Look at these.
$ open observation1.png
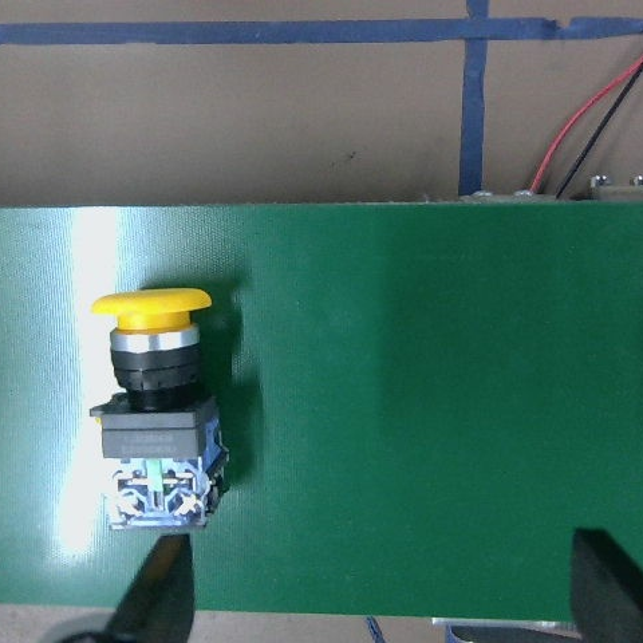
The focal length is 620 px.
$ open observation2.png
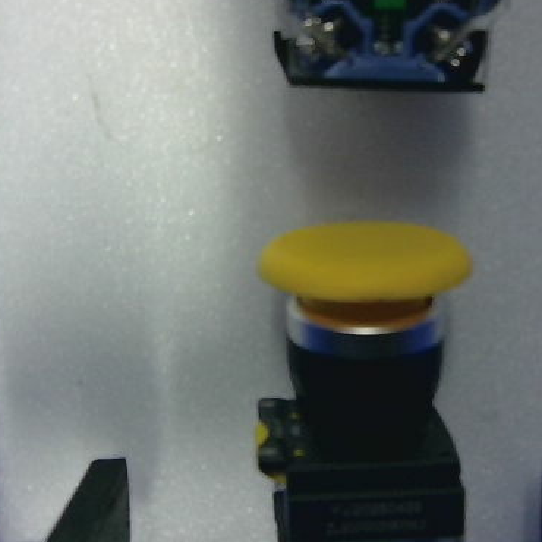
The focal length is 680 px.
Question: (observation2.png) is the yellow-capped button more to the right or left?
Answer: right

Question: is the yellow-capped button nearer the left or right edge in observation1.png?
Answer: left

